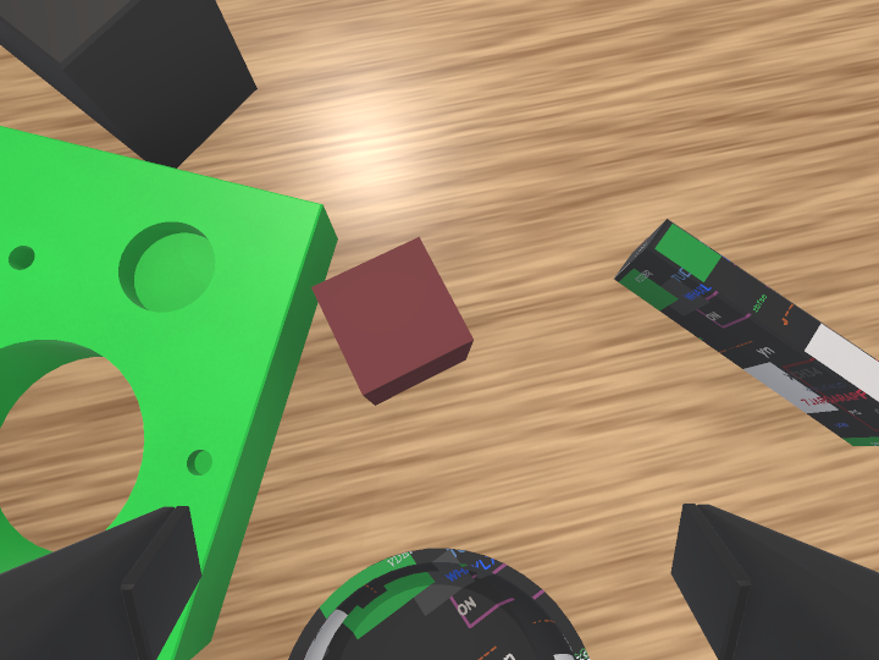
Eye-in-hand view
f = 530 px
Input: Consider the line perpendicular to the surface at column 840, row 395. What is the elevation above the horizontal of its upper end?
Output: 0°
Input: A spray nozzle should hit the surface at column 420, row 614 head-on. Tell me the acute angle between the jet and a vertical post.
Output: 0°
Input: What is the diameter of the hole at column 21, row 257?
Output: 0.7 centimetres
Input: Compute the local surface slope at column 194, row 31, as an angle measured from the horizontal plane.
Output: 90°
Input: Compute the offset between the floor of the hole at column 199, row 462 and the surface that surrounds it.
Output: 0.4 centimetres
